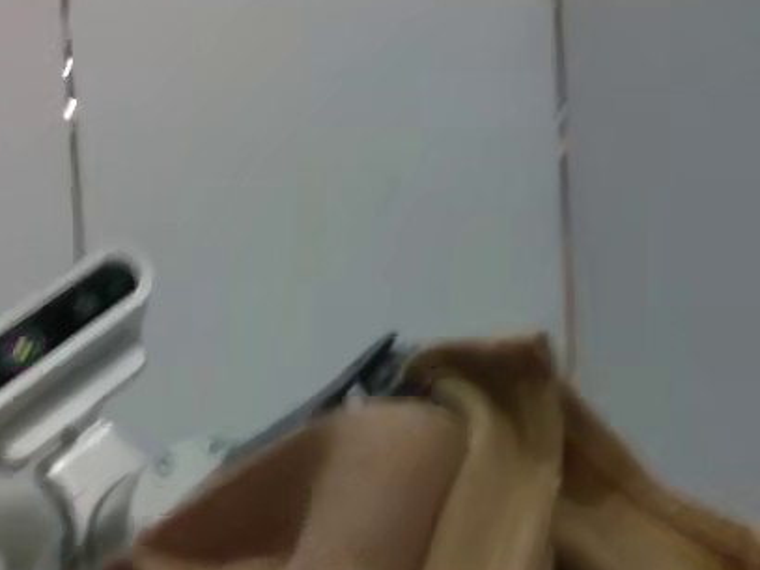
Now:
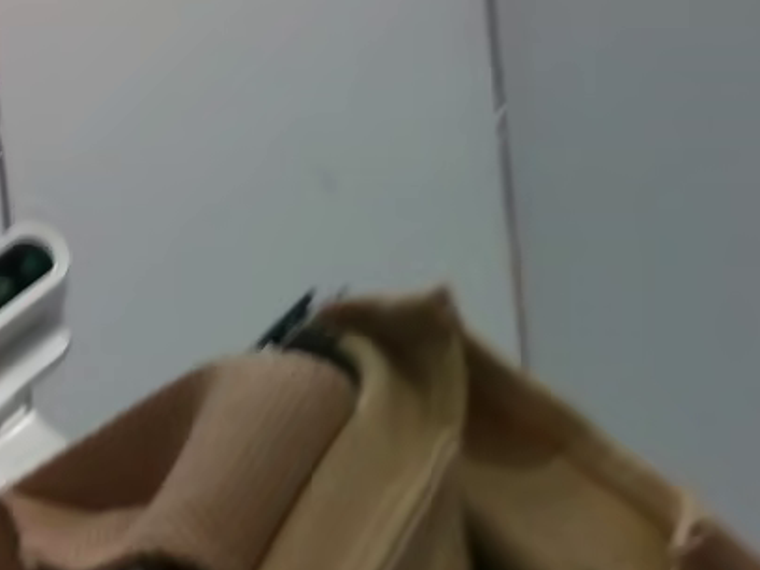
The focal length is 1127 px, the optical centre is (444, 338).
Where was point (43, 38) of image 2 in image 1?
[120, 25]
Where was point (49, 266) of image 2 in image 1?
[133, 284]
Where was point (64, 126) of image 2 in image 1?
[135, 113]
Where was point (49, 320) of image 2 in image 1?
[130, 336]
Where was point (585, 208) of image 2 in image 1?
[643, 223]
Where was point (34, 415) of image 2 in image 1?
[110, 426]
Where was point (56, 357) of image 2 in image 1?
[134, 371]
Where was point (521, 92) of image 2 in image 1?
[586, 101]
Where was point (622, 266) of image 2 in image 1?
[677, 284]
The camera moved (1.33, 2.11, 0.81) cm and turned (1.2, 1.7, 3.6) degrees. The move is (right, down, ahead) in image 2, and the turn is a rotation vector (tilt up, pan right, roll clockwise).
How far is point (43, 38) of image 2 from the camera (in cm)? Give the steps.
Same point in image 1: (120, 25)
Lens distortion: small
With the camera's turn undone = (120, 25) rotated by (-1.2, -1.7, -3.6) degrees = (67, 70)
Shift in y = 70 - 38 = 32 px
Pixels from centre = 70 - 338 = -268 px
Depth = (focal length × move down - pixels from centre × move ahead) / shift = (1127 × 2.11 - (-268) × 0.81) / 32 = (2377.97 - (-217.08)) / 32 = 2595.05 / 32 = 81.1 cm
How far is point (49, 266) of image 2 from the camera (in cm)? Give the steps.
Same point in image 1: (133, 284)
Lens distortion: small
With the camera's turn undone = (133, 284) rotated by (-1.2, -1.7, -3.6) degrees = (95, 328)
Shift in y = 328 - 266 = 62 px
Pixels from centre = 328 - 338 = -10 px
Depth = (focal length × move down - pixels from centre × move ahead) / shift = (1127 × 2.11 - (-10) × 0.81) / 62 = (2377.97 - (-8.1)) / 62 = 2386.07 / 62 = 38.5 cm
